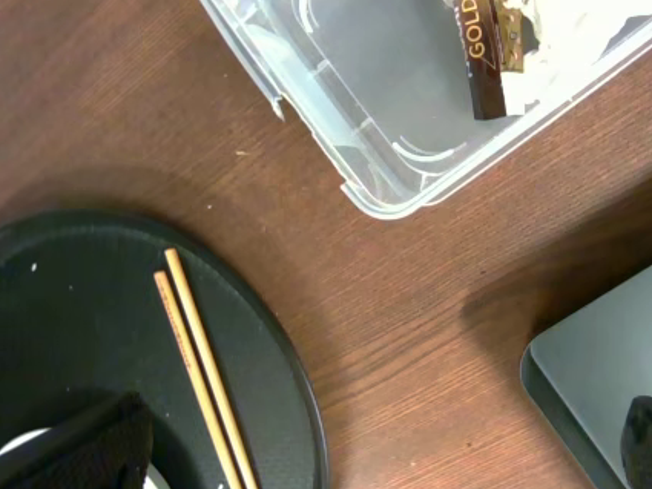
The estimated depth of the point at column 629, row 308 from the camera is 283 millimeters.
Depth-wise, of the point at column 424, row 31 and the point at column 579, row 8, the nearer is the point at column 579, row 8.
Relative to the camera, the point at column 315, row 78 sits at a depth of 317 millimeters.
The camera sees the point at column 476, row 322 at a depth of 317 millimeters.
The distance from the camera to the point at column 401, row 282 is 329 millimeters.
